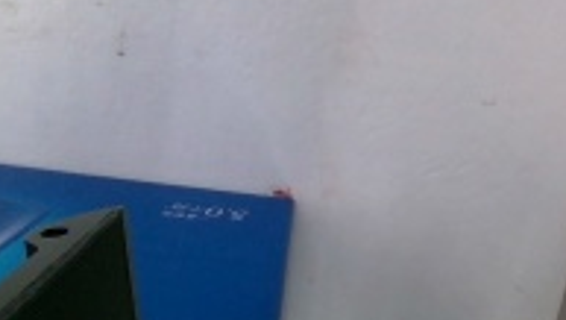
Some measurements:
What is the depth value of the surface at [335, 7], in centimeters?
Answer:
27.6
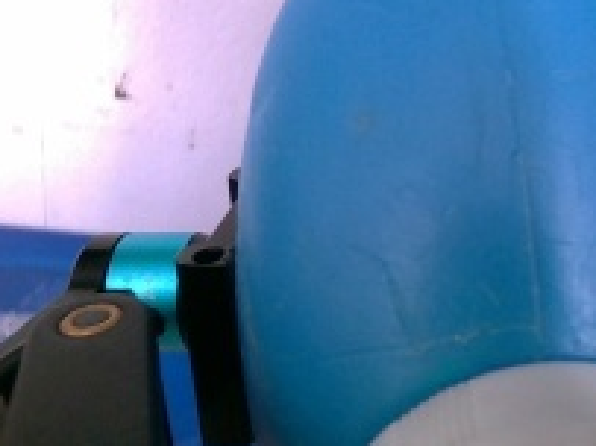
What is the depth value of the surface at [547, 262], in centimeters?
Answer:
6.2
